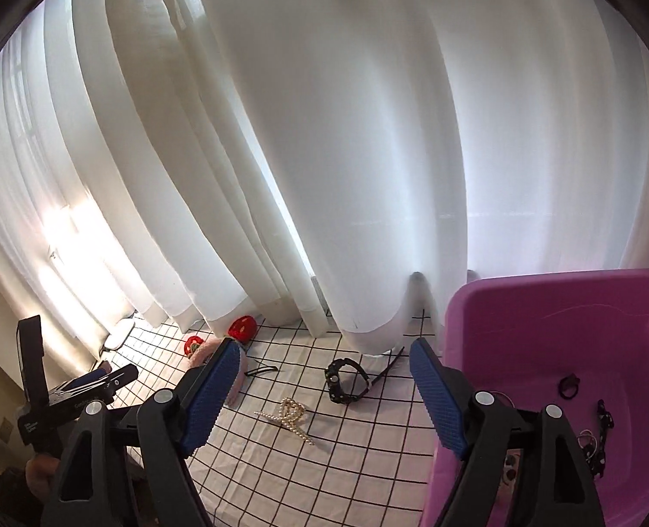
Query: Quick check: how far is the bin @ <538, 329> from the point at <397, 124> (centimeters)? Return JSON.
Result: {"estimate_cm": 27.5}
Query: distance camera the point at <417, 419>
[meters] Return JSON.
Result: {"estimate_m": 0.296}
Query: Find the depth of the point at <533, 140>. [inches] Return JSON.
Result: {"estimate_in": 7.1}
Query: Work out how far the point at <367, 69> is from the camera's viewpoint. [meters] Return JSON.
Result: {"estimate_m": 0.227}
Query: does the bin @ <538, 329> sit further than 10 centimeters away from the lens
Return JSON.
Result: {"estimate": true}
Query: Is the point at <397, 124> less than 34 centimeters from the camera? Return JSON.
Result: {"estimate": true}
